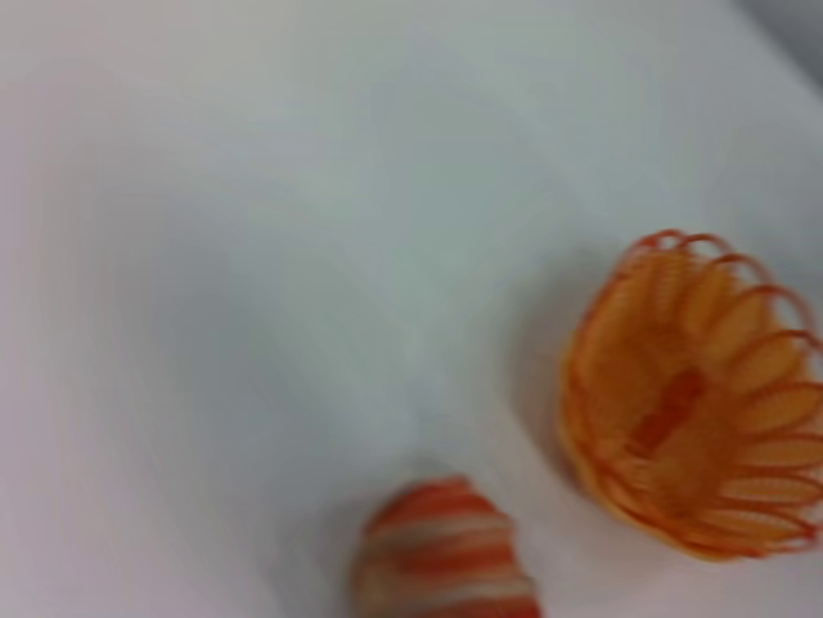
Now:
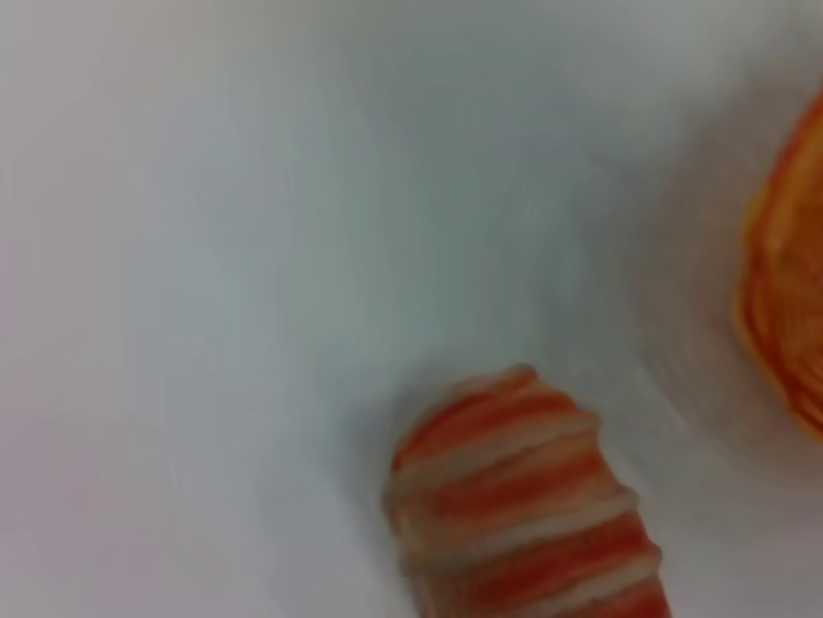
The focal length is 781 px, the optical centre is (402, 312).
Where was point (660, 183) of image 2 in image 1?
[512, 340]
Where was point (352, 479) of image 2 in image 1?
[283, 542]
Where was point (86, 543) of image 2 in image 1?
[49, 579]
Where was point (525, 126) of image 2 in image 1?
[418, 285]
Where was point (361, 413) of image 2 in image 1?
[292, 488]
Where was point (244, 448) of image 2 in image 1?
[194, 508]
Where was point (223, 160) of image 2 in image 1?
[190, 275]
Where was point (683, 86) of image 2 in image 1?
[525, 276]
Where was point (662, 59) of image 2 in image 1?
[511, 255]
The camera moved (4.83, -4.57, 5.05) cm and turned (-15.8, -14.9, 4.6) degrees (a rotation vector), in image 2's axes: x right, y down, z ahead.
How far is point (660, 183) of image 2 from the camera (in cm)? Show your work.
Match in image 1: (512, 340)
Lens distortion: small
With the camera's turn undone = (512, 340) rotated by (15.8, 14.9, -4.6) degrees = (733, 95)
Disparity in y = 95 - 183 = -88 px
Pixels from centre = 95 - 312 = -217 px
Depth = (focal length * move down - pixels from centre * move ahead) / disparity = (781 * (-4.57) - (-217) * 5.05) / (-88) = (-3569.17 - (-1095.85)) / (-88) = -2473.32 / (-88) = 28.1 cm
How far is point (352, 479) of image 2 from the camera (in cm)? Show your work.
Match in image 1: (283, 542)
Lens distortion: small
With the camera's turn undone = (283, 542) rotated by (15.8, 14.9, -4.6) degrees = (499, 319)
Disparity in y = 319 - 479 = -160 px
Pixels from centre = 319 - 312 = 7 px
Depth = (focal length * move down - pixels from centre * move ahead) / disparity = (781 * (-4.57) - 7 * 5.05) / (-160) = (-3569.17 - 35.35) / (-160) = -3604.52 / (-160) = 22.5 cm
